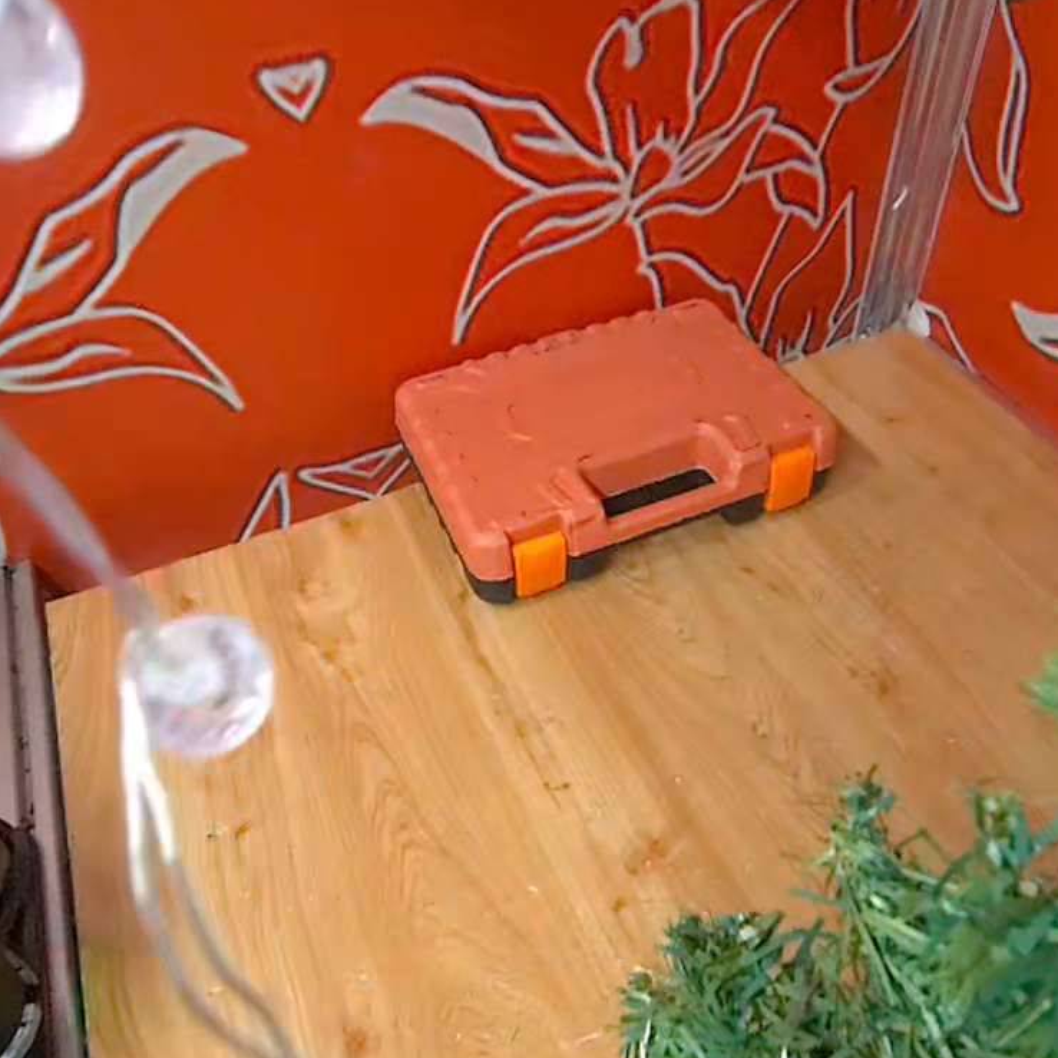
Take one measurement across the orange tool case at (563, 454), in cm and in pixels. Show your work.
Actual size ≈ 26.9 cm
Edge pixels: (434, 500), (788, 377)
Size in the image = √((788 - 434)² + (500 - 377)²) = 375 px
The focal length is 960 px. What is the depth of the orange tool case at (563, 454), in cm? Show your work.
Distance = focal length × actual size / size in the image = 960 × 26.9 / 375 = 68.9 cm
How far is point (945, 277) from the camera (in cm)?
80.9
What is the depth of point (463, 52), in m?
0.592
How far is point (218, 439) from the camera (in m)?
0.685
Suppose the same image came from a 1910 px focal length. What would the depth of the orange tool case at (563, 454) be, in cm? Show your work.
Distance = focal length × actual size / size in the image = 1910 × 26.9 / 375 = 137.0 cm
